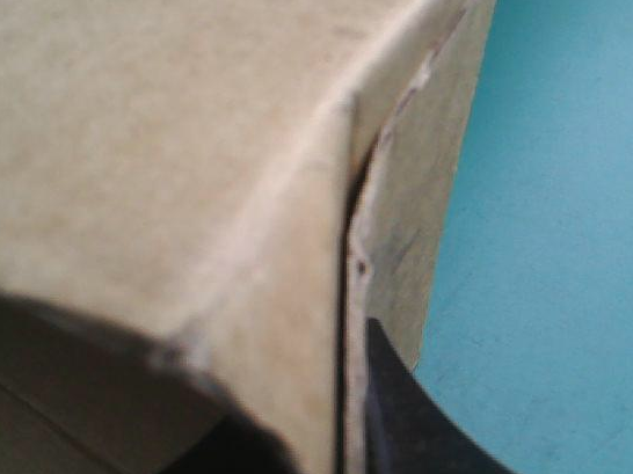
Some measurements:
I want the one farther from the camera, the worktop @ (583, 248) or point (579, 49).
point (579, 49)
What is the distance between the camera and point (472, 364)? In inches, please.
about 10.1 in
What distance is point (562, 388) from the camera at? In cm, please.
about 24.7 cm
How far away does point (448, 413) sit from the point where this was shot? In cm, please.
about 24.4 cm
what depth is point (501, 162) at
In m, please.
about 0.323 m
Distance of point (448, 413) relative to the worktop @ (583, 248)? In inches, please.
about 4.4 in
